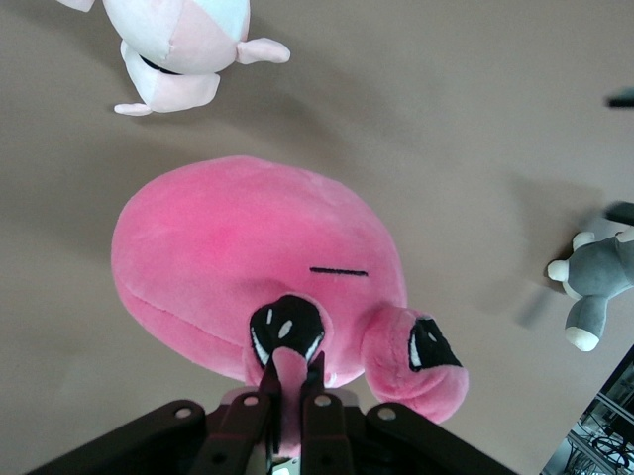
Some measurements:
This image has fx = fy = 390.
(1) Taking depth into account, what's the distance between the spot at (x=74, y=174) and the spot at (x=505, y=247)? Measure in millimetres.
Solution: About 640 mm apart.
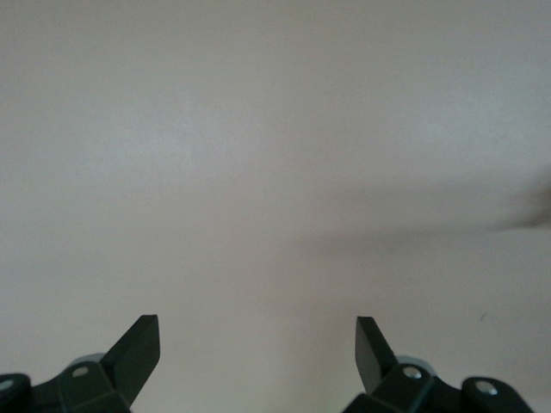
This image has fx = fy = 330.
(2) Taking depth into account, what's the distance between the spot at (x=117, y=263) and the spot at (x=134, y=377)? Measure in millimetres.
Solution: About 568 mm apart.
